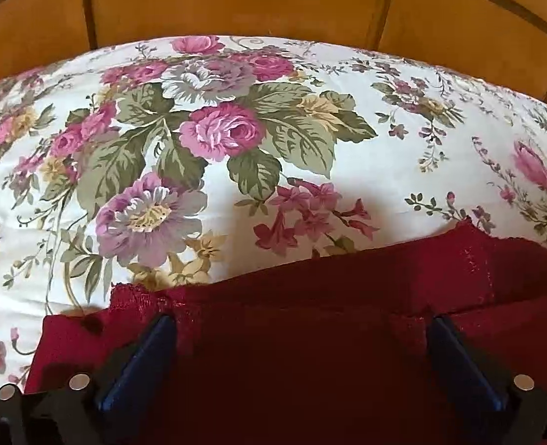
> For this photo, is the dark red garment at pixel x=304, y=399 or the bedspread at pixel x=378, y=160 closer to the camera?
the dark red garment
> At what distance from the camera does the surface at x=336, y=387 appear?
3.8 in
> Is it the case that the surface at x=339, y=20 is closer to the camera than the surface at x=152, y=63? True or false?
false
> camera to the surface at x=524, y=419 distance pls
1.6 in
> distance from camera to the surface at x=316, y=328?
4.5 in
